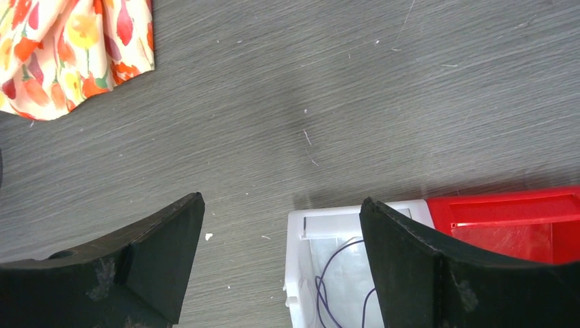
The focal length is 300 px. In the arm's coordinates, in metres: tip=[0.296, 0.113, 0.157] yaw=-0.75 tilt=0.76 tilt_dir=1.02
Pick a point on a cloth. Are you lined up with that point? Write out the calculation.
Cloth: at (77, 42)
Going straight down, the gripper lands at: (310, 166)
Gap right in the picture ≈ -0.201 m
Gap up in the picture ≈ 0.113 m
Picture right, in the arm's axes = (cos(yaw), sin(yaw)) = (cos(-0.75), sin(-0.75)) = (0.732, -0.682)
Picture up, in the arm's axes = (-sin(yaw), cos(yaw)) = (0.682, 0.732)
Move = gap right × picture right + gap up × picture up = -0.201 × (0.732, -0.682) + 0.113 × (0.682, 0.732) = (-0.070, 0.220) m
Goal = tip + move = (0.296, 0.113) + (-0.070, 0.220) = (0.226, 0.333) m
Length of the move = √((-0.070)² + 0.220²) = 0.231 m
Lined up (within 0.02 m)? 0.231 ≥ 0.02, so no
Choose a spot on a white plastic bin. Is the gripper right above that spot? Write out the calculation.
White plastic bin: at (323, 229)
Going straight down, the gripper lands at: (310, 166)
Gap right in the picture ≈ 0.015 m
Gap up in the picture ≈ -0.050 m
Picture right, in the arm's axes = (cos(yaw), sin(yaw)) = (cos(-0.75), sin(-0.75)) = (0.732, -0.682)
Picture up, in the arm's axes = (-sin(yaw), cos(yaw)) = (0.682, 0.732)
Move = gap right × picture right + gap up × picture up = 0.015 × (0.732, -0.682) + (-0.050) × (0.682, 0.732) = (-0.023, -0.047) m
Goal = tip + move = (0.296, 0.113) + (-0.023, -0.047) = (0.273, 0.066) m
Length of the move = √((-0.023)² + (-0.047)²) = 0.052 m
Lined up (within 0.02 m)? 0.052 ≥ 0.02, so no
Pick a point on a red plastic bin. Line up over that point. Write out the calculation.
Red plastic bin: at (526, 220)
Going straight down, the gripper lands at: (310, 166)
Gap right in the picture ≈ 0.169 m
Gap up in the picture ≈ -0.033 m
Picture right, in the arm's axes = (cos(yaw), sin(yaw)) = (cos(-0.75), sin(-0.75)) = (0.732, -0.682)
Picture up, in the arm's axes = (-sin(yaw), cos(yaw)) = (0.682, 0.732)
Move = gap right × picture right + gap up × picture up = 0.169 × (0.732, -0.682) + (-0.033) × (0.682, 0.732) = (0.101, -0.139) m
Goal = tip + move = (0.296, 0.113) + (0.101, -0.139) = (0.397, -0.026) m
Length of the move = √(0.101² + (-0.139)²) = 0.172 m
Lined up to begin with (within 0.02 m)? 0.172 ≥ 0.02, so no
